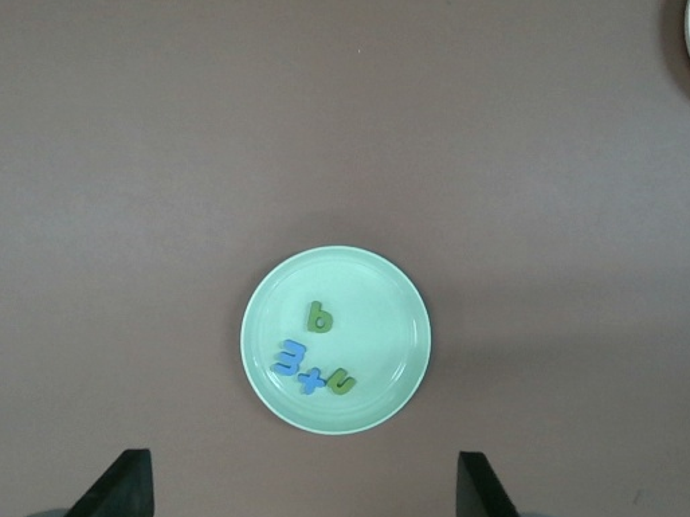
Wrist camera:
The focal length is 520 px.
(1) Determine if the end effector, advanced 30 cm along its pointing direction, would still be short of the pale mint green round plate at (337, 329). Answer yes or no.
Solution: yes
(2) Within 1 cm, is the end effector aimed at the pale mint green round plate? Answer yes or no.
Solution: no
